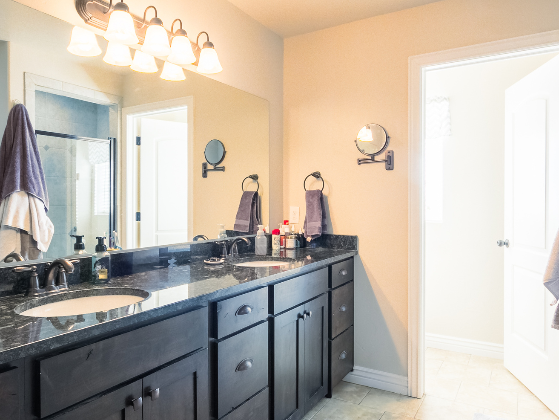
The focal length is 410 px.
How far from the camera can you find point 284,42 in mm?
3132

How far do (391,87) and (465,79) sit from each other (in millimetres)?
1025

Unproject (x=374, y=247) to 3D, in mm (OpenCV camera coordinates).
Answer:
(637, 253, 2778)

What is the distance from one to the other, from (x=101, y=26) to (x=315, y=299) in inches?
67.1

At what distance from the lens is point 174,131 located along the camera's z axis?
7.29 feet

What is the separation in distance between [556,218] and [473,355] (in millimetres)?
1495

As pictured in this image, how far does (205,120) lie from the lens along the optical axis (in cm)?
246

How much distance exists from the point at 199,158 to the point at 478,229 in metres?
2.30

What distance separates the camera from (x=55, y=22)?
163 centimetres

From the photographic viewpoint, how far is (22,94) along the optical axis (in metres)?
1.51

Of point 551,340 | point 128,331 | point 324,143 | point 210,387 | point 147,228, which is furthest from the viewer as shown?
point 324,143

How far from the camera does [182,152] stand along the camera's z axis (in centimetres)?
229

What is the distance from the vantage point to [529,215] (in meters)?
2.66

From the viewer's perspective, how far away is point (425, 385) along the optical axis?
9.16 feet

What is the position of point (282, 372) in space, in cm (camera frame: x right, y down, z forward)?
(1, 79, 198)

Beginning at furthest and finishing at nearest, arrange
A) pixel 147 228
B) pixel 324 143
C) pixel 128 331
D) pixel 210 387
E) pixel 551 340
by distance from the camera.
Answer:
pixel 324 143
pixel 551 340
pixel 147 228
pixel 210 387
pixel 128 331

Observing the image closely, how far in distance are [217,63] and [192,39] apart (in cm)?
20

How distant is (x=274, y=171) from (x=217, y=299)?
1585 mm

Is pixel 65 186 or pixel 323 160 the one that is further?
pixel 323 160

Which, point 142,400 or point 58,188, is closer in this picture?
point 142,400

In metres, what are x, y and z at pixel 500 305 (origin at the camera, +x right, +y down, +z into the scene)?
(1.74, 0.76, 3.27)

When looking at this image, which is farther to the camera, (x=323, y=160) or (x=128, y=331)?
(x=323, y=160)

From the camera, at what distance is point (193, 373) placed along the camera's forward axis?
1.43 meters
